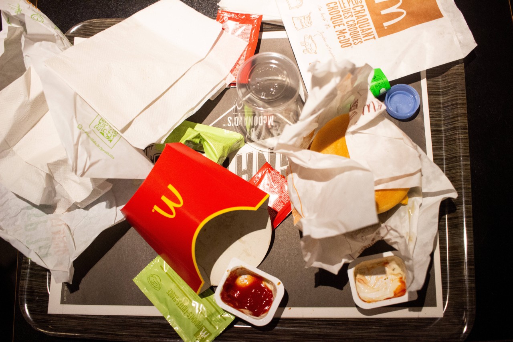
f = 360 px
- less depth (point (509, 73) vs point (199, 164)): point (199, 164)
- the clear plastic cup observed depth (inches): 12.4
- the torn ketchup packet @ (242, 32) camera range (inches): 13.3
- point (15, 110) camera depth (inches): 12.0
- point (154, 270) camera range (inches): 12.8
